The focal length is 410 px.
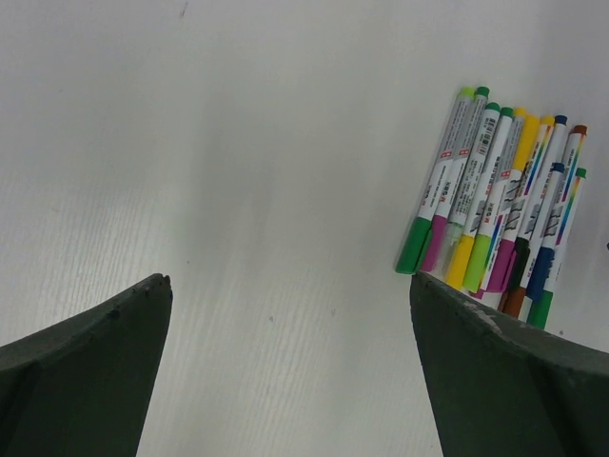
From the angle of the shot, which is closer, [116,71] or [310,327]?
[116,71]

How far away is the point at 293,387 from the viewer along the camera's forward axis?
275 millimetres

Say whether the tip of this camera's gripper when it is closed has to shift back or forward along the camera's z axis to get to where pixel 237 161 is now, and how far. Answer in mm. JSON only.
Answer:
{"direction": "forward", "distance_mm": 111}

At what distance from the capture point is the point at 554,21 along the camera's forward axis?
0.32 meters

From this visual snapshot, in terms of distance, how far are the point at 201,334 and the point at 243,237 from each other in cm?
6.7

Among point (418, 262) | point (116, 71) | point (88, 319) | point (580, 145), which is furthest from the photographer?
point (580, 145)

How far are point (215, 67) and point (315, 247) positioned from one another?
0.429 ft

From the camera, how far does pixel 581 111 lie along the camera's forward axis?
32.7cm

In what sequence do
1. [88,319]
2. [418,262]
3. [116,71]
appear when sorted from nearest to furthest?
[88,319], [116,71], [418,262]

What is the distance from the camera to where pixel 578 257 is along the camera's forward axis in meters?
0.33

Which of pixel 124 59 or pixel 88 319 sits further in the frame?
pixel 124 59

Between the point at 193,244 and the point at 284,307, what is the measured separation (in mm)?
72

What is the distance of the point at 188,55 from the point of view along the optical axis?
0.25m

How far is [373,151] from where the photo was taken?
0.930ft

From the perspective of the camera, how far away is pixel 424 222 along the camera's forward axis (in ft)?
0.93

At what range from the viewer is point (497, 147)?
298mm

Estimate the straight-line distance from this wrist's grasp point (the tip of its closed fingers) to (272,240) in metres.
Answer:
0.12

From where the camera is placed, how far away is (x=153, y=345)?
0.13m

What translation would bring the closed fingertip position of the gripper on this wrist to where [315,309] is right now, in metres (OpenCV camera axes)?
(0.013, 0.036, 0.128)

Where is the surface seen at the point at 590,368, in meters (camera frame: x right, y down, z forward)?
(0.046, 0.023, 0.067)

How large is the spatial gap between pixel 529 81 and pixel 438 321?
0.27m

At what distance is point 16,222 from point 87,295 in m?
0.06

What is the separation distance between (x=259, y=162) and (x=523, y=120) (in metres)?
0.20

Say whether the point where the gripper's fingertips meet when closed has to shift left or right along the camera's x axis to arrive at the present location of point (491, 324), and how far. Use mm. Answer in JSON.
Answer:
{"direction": "right", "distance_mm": 49}

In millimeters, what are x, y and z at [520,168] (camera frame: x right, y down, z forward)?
(159, -44, 305)

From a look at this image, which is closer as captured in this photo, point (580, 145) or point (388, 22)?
point (388, 22)

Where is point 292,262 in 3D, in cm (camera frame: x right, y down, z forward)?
(-0.8, 2.2, 27.1)
